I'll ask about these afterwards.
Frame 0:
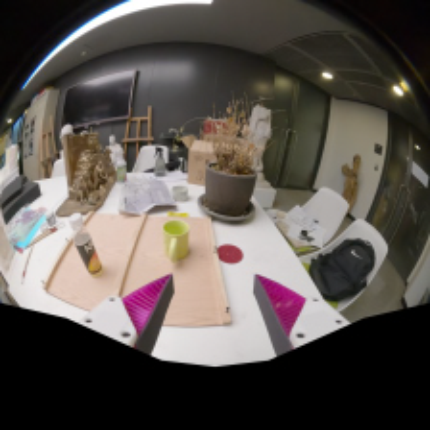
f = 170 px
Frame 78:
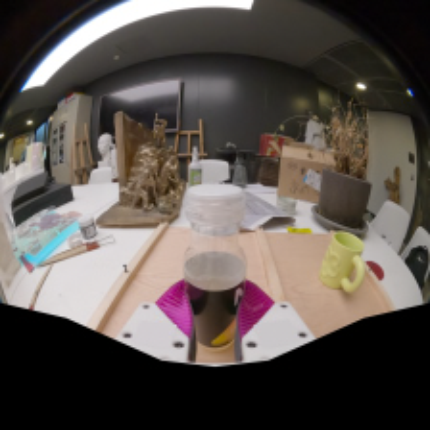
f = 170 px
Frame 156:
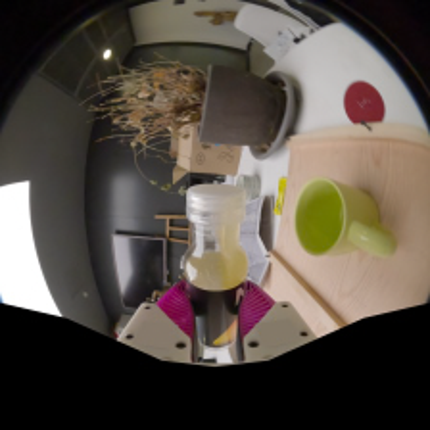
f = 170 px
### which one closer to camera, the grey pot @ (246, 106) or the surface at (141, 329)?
the surface at (141, 329)

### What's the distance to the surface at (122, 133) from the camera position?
approx. 211.1 centimetres

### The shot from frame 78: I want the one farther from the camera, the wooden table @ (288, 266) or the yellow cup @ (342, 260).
the wooden table

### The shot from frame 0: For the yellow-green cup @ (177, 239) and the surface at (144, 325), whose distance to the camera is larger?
the yellow-green cup @ (177, 239)

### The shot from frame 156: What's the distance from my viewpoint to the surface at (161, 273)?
approx. 248.3 centimetres

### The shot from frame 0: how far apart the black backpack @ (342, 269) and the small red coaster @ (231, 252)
approx. 69.0 centimetres

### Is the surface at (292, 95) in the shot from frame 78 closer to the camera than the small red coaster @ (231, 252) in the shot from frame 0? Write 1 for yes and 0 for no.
0

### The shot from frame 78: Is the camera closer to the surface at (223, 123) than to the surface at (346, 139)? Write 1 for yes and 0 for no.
0

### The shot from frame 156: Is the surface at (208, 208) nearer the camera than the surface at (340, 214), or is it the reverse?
the surface at (208, 208)

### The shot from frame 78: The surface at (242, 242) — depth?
approx. 42.5 centimetres

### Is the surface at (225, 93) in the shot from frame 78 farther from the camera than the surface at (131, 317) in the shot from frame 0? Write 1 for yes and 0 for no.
1

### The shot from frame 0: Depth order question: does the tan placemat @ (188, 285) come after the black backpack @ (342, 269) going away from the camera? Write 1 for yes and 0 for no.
0

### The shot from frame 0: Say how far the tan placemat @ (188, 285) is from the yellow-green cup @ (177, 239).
approx. 13.0 centimetres

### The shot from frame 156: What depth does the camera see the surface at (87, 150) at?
approx. 203.9 centimetres

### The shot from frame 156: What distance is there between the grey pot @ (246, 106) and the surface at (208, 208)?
approx. 30.3 centimetres

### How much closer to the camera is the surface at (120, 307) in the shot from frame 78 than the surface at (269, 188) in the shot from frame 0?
217.5 centimetres

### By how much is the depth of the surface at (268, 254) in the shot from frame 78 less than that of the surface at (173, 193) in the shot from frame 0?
45.1 centimetres

